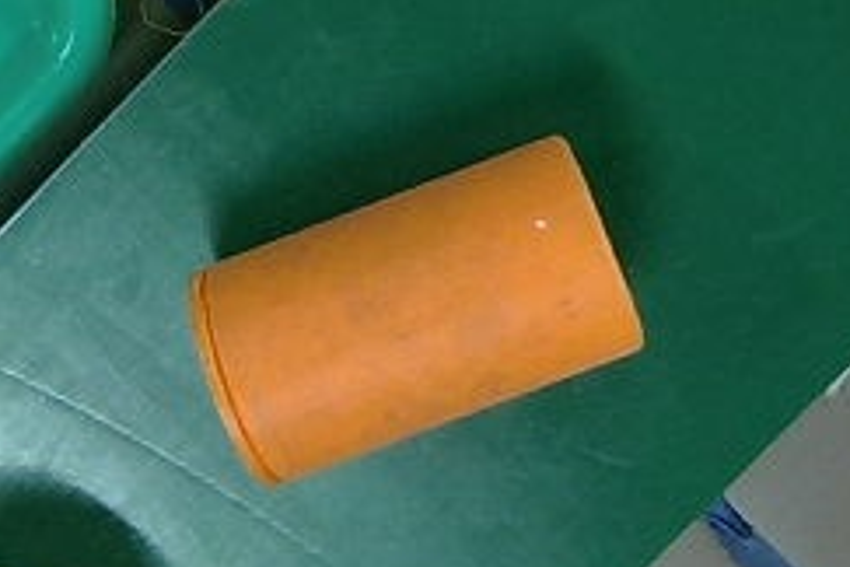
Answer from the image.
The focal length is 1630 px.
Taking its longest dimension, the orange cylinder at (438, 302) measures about 82 millimeters.
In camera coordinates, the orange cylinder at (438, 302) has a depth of 312 millimeters.
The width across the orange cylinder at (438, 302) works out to 44 millimeters.
